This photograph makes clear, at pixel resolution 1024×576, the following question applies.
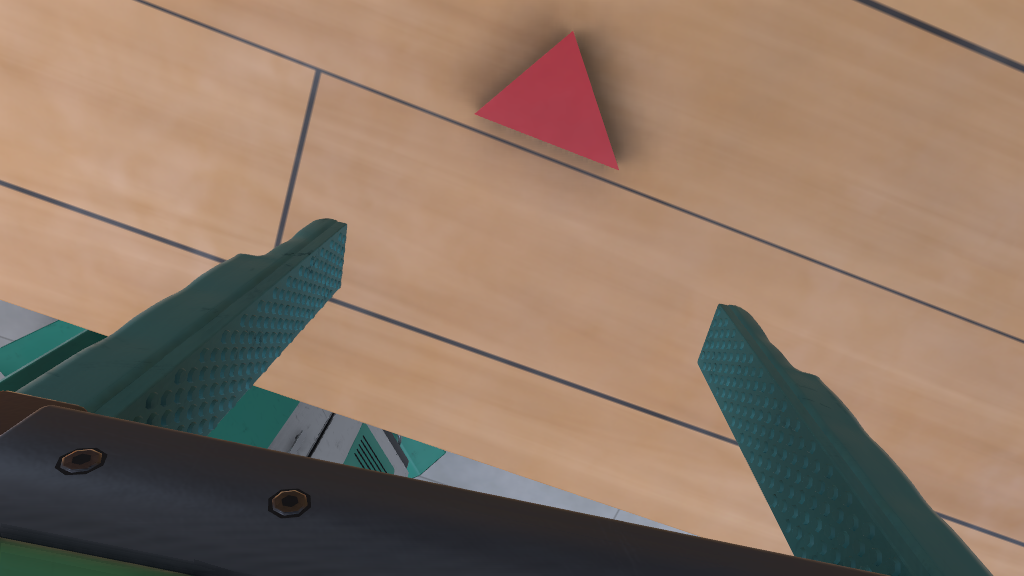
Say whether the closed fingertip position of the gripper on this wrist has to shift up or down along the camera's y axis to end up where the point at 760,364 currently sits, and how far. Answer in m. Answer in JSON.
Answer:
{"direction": "down", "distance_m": 0.019}

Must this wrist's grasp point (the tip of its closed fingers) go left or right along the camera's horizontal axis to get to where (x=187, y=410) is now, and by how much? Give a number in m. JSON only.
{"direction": "left", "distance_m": 0.068}

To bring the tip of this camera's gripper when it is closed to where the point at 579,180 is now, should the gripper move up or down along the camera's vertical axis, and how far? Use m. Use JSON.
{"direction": "up", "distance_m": 0.059}

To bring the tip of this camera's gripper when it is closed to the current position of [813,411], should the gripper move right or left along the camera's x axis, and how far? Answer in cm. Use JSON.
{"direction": "right", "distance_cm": 6.6}

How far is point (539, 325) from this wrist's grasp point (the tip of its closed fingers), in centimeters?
14.0

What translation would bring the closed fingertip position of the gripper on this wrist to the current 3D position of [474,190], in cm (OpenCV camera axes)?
(-2.5, -5.4, 11.2)

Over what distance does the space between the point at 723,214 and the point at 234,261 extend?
24.9 cm

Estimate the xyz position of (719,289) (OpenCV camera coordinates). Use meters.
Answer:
(0.116, 0.001, 0.333)

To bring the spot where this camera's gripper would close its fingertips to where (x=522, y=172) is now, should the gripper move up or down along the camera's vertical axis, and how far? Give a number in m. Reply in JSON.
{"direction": "up", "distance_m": 0.063}

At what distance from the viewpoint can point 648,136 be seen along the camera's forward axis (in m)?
0.31

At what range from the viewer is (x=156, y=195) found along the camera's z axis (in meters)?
0.33

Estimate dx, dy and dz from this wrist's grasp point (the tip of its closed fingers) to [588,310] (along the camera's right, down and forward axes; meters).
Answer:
(0.038, 0.011, 0.133)

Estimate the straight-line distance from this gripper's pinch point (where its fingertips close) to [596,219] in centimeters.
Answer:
12.7

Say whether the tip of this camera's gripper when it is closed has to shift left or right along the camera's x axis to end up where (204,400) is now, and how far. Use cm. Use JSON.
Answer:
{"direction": "left", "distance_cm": 6.8}

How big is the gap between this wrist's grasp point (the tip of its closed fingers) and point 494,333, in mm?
144

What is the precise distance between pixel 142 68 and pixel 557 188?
8.73 inches

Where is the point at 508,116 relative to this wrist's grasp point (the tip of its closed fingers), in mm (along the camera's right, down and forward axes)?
(-7, -84, 76)

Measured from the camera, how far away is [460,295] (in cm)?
34.2

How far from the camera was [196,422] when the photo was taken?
121 mm

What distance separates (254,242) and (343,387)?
0.10 m
